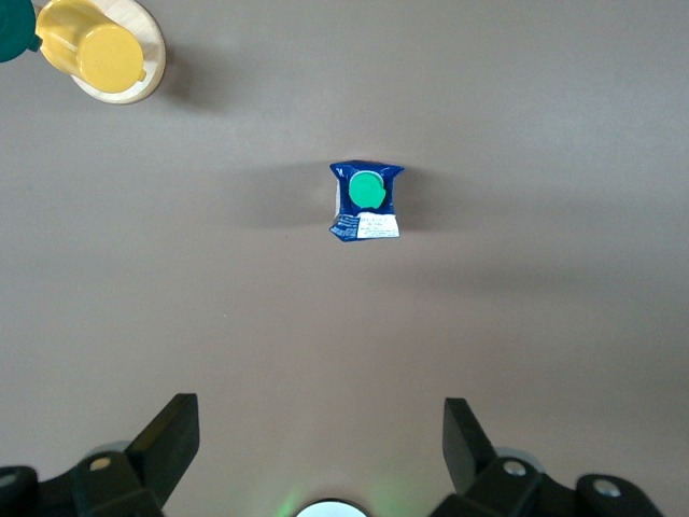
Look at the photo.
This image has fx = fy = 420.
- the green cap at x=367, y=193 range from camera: 15 in
